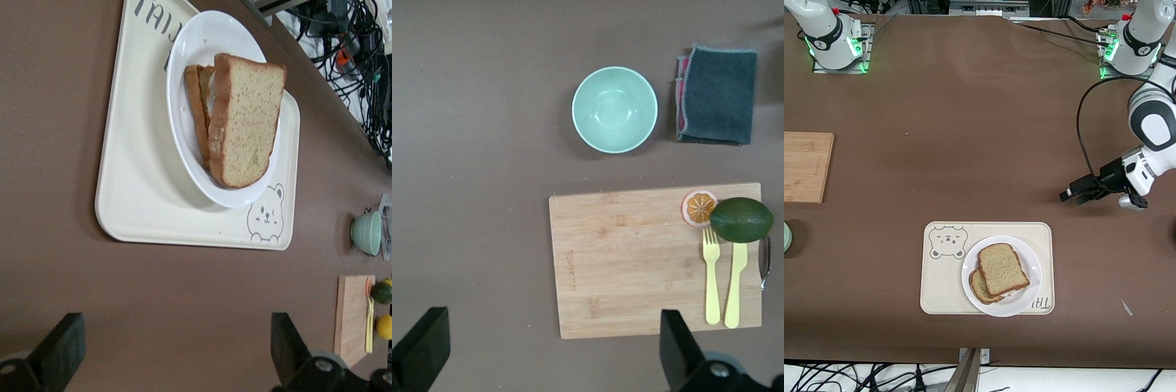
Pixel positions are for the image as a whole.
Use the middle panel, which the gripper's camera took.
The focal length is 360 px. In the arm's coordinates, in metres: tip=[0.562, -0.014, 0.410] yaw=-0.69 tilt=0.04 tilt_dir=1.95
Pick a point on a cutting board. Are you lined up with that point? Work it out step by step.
Cutting board: at (654, 260)
Spot straight below the gripper: (581, 200)
Error right in the image ≈ 0.114 m
Error up in the image ≈ -0.096 m
Image right, in the arm's axes = (cos(yaw), sin(yaw)) = (cos(-0.69), sin(-0.69)) = (0.771, -0.637)
Image up, in the arm's axes = (-sin(yaw), cos(yaw)) = (0.637, 0.771)
Move = error right · image right + error up · image up = 0.114 · (0.771, -0.637) + (-0.096) · (0.637, 0.771) = (0.027, -0.147) m
Target = tip + move = (0.562, -0.014) + (0.027, -0.147) = (0.589, -0.161) m
Distance to move = √(0.027² + (-0.147)²) = 0.149 m
Lined up (within 0.02 m)? 0.149 ≥ 0.02, so no
